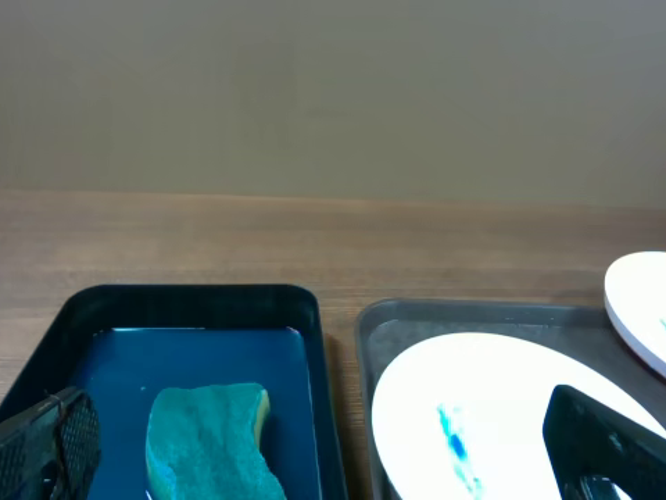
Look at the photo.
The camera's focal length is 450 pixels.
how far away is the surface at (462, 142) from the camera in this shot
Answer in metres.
0.599 meters
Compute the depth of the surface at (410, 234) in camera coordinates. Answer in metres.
0.545 meters
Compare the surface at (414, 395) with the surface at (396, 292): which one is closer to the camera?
the surface at (414, 395)
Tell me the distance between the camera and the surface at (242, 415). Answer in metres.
0.257 meters
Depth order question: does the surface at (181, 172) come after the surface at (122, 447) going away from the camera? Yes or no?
yes
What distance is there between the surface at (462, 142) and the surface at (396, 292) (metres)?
0.268 meters
